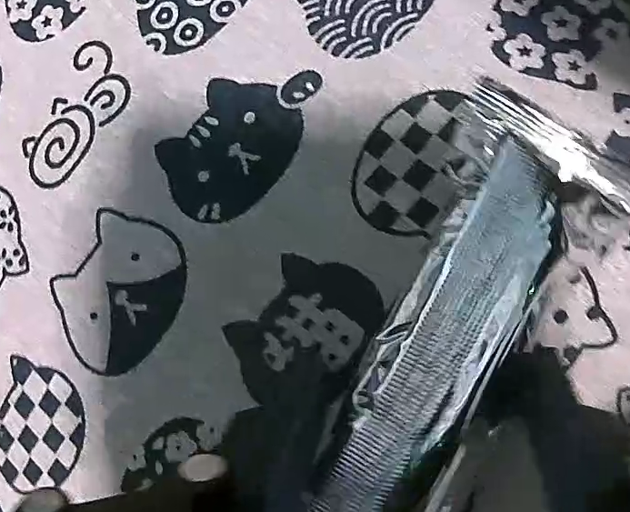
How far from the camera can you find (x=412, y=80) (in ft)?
0.438

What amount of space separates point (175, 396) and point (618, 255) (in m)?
0.113

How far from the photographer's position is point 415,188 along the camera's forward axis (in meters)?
0.130

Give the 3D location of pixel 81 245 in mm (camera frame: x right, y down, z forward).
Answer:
(-64, -2, 142)

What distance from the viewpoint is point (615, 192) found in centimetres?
10.5

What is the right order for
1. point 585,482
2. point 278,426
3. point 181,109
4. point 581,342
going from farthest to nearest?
1. point 181,109
2. point 581,342
3. point 278,426
4. point 585,482

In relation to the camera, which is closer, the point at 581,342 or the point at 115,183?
the point at 581,342

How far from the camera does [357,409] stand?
0.104 meters

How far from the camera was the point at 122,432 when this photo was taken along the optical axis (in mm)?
134

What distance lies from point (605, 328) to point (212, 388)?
0.094 m

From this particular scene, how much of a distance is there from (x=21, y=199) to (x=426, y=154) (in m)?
0.114

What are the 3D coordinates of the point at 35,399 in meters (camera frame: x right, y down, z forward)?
(-0.079, 0.040, 0.138)

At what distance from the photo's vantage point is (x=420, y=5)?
0.444ft

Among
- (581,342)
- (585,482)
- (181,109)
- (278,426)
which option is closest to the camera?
(585,482)

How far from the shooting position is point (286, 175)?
13.6 cm

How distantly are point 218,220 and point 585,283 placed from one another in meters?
0.090

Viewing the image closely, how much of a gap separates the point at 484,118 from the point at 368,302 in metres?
0.049

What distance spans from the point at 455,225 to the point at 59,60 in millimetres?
124

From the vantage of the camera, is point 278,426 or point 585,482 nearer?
point 585,482

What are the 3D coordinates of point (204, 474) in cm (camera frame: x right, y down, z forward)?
(-1.9, 3.5, 8.3)

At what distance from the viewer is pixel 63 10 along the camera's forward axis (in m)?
0.147

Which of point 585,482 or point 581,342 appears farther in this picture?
point 581,342

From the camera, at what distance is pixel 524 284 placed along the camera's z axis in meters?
0.104
